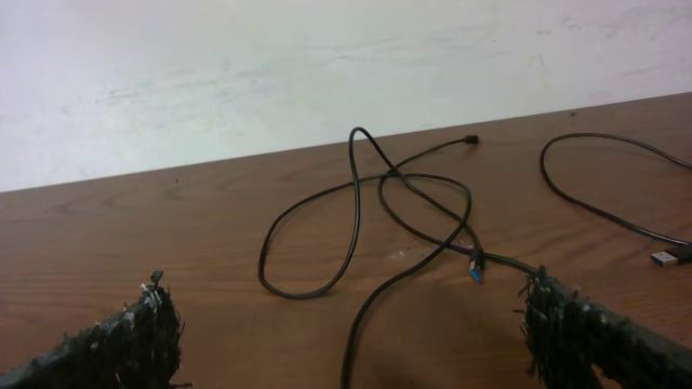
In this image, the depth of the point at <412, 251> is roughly 359 millimetres.
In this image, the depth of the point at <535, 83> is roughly 559 millimetres.
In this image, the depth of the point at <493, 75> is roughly 553 millimetres.
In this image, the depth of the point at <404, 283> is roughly 324 millimetres.
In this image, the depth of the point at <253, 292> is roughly 345 millimetres.
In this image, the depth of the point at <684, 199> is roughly 362 millimetres.
